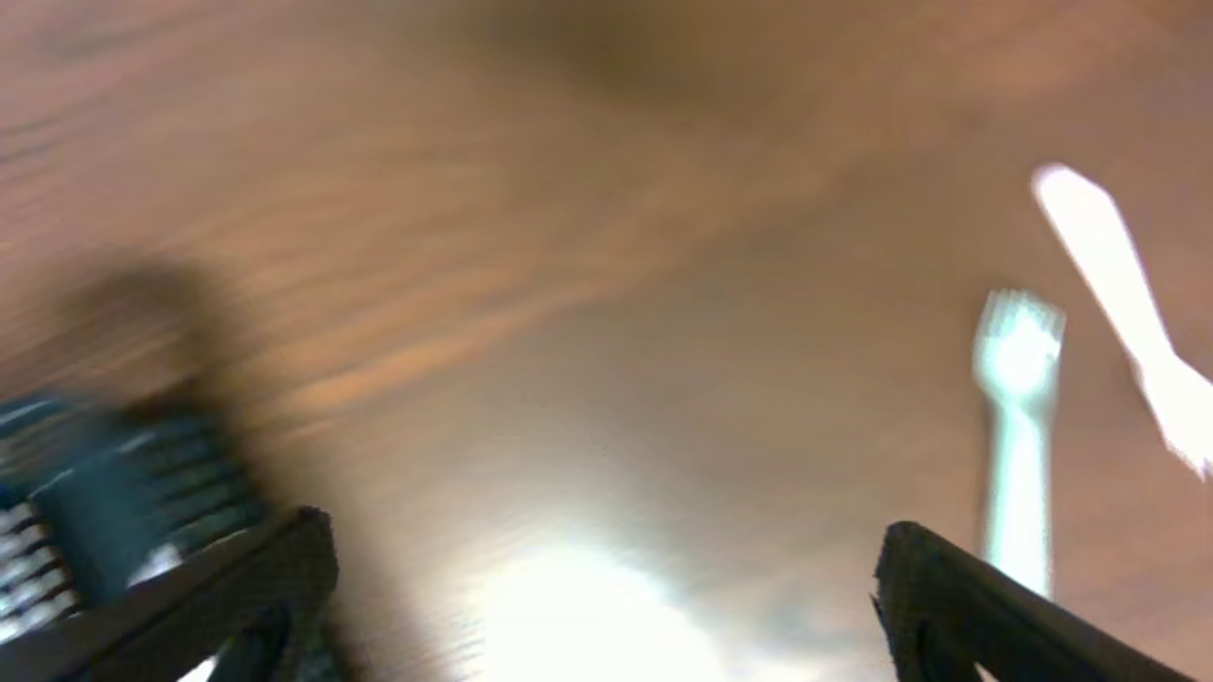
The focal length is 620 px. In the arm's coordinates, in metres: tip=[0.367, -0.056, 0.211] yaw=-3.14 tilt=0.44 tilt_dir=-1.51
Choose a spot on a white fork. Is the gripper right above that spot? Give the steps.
White fork: pixel (1081, 209)
Spot straight below the gripper: (614, 410)
Error right in the picture ≈ 0.233 m
Error up in the picture ≈ 0.103 m
Picture right, in the arm's axes = (cos(yaw), sin(yaw)) = (cos(-3.14), sin(-3.14)) = (-1.000, -0.002)
Picture up, in the arm's axes = (-sin(yaw), cos(yaw)) = (0.002, -1.000)
Move = error right · picture right + error up · picture up = 0.233 · (-1.000, -0.002) + 0.103 · (0.002, -1.000) = (-0.233, -0.103) m
New position = tip + move = (0.367, -0.056) + (-0.233, -0.103) = (0.134, -0.159) m
Length of the move = √((-0.233)² + (-0.103)²) = 0.255 m
Lined up (within 0.02 m)? 0.255 ≥ 0.02, so no
